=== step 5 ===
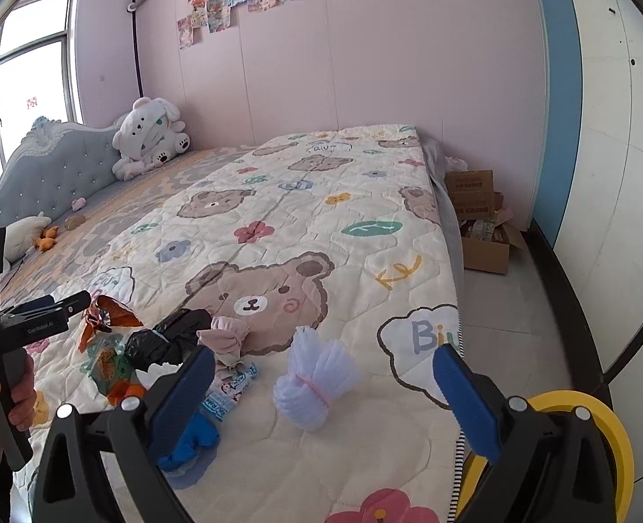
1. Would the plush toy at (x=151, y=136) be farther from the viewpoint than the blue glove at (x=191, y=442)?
yes
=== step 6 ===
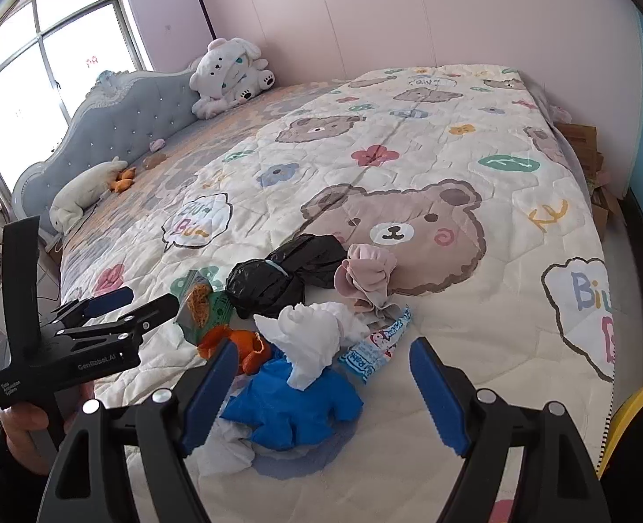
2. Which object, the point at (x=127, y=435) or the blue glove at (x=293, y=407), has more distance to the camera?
It would be the blue glove at (x=293, y=407).
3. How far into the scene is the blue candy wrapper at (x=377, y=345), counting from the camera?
It's about 18.1 centimeters away.
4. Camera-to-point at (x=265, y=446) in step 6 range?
I'd say 14.0 centimeters.
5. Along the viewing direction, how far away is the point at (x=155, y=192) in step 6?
About 74.8 centimeters from the camera.
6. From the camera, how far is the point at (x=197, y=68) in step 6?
I'd estimate 147.6 centimeters.
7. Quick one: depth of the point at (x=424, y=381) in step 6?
Approximately 9.8 centimeters.
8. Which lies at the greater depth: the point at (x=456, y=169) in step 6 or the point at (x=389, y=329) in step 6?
The point at (x=456, y=169) in step 6 is further away.
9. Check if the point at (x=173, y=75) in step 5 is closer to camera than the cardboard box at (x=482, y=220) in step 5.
no
